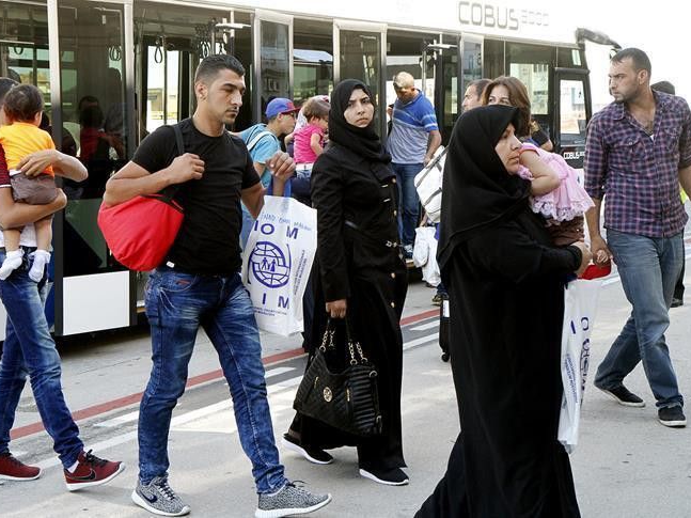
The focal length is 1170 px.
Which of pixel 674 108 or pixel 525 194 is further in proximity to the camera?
pixel 674 108

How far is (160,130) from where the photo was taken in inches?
190

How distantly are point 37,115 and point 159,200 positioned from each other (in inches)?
46.5

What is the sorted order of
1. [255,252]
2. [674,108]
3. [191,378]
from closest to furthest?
[255,252], [674,108], [191,378]

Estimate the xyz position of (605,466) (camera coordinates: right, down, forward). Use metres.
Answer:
(1.25, 1.00, 5.64)

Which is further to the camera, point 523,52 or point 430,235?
point 523,52

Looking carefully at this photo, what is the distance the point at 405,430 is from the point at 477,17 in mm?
7676

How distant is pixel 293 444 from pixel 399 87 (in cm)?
629

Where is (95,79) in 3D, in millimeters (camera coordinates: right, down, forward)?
(-1802, -1294, 8416)

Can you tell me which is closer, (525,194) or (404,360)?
(525,194)

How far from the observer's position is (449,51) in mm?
12472

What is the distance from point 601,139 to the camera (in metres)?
6.29

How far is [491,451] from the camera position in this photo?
158 inches

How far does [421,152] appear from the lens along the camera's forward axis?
11581mm

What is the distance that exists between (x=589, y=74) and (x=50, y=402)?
1134 cm

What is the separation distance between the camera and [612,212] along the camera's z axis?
630 centimetres

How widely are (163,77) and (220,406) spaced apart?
4029 millimetres

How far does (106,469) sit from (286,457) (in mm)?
936

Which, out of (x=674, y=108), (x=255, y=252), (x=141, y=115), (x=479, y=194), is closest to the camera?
(x=479, y=194)

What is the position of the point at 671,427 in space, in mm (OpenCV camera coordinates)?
(1754, 909, 6295)

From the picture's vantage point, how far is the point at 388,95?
11697 mm

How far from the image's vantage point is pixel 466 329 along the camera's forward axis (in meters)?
4.08

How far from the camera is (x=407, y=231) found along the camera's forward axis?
11729mm
